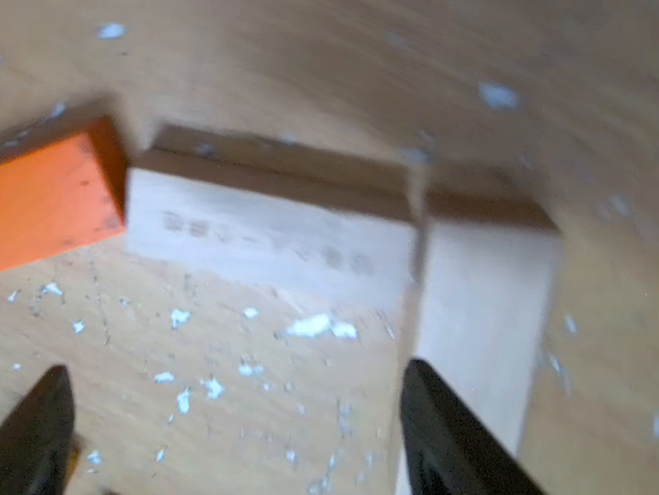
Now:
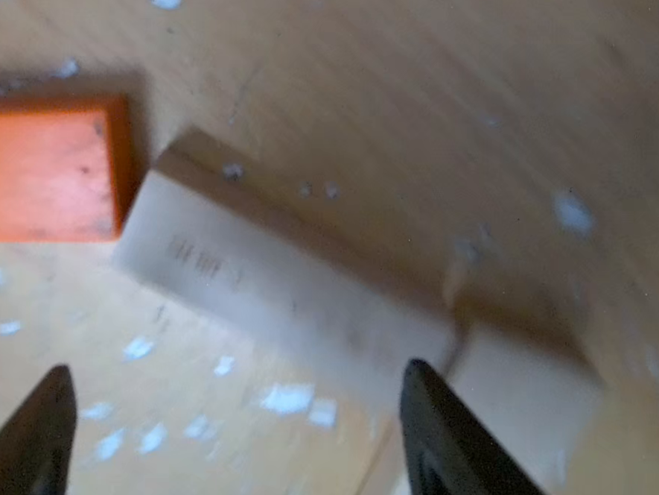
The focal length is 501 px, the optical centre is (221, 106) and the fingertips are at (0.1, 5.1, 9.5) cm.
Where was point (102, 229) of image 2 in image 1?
[112, 225]
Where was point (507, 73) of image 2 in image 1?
out of view
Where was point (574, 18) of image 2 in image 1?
out of view
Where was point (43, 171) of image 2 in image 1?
[56, 193]
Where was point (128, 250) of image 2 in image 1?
[139, 236]
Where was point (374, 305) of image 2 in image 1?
[342, 225]
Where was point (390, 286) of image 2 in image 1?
[351, 205]
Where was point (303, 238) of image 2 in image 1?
[271, 185]
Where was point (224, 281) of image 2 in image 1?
[218, 241]
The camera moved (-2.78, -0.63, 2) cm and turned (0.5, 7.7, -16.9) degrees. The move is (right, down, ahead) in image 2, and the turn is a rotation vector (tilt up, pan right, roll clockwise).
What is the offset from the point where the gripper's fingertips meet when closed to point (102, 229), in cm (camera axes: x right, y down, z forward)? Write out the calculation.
In image 1: (112, 225)
Lens distortion: small
Without the rotation = (112, 225) rotated by (-0.5, -7.7, 16.9) degrees = (7, 186)
Shift in x = 7 - 102 = -95 px
Pixels from centre = 7 - 221 = -214 px
Depth = (focal length * move right - pixels from centre * move ahead) / shift = (501 * (-2.78) - (-214) * 2) / (-95) = (-1392.78 - (-428)) / (-95) = -964.78 / (-95) = 10.2 cm
Right of the camera ~ -2.4 cm
Down from the camera ~ 2.3 cm
From the fingertips = (right, down, depth) - fingertips = (-2.4, 2.3, 10.2) - (0.1, 5.1, 9.5) = (-2.5, -2.8, 0.7) cm
Would closing now pinch that exact spot? no
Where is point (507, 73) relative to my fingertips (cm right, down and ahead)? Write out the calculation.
In image 1: out of view, so can't triangulate
Depth by eye ~ 10.3 cm
Right of the camera = (x - centre x) * depth / focal length = (507 - 221) * 10.3 / 501 = 5.9 cm
Down from the camera = (y - centre y) * depth / focal length = (73 - 106) * 10.3 / 501 = -0.7 cm
From the fingertips = (right, down, depth) - fingertips = (5.9, -0.7, 10.3) - (0.1, 5.1, 9.5) = (5.8, -5.8, 0.8) cm
Would closing now pinch that exact spot? no
